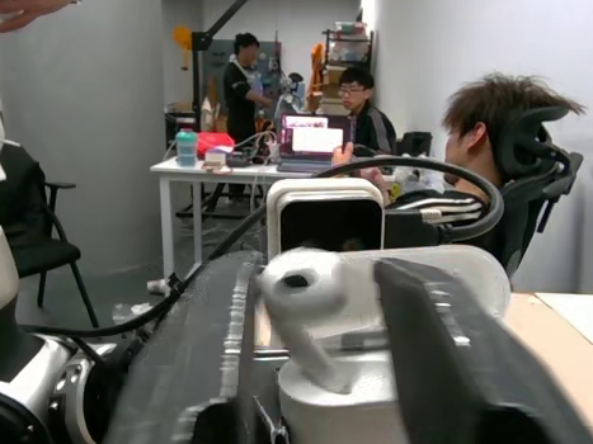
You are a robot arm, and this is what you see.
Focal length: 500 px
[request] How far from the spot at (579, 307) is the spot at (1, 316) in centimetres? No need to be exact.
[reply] 71
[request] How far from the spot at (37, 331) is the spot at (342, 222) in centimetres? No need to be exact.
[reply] 23
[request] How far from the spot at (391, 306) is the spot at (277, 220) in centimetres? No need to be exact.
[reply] 11
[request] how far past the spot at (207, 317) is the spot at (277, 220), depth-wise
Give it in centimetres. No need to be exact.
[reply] 12
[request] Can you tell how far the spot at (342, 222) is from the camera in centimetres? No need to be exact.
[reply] 19
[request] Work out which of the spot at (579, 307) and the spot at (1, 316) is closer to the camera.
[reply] spot at (1, 316)
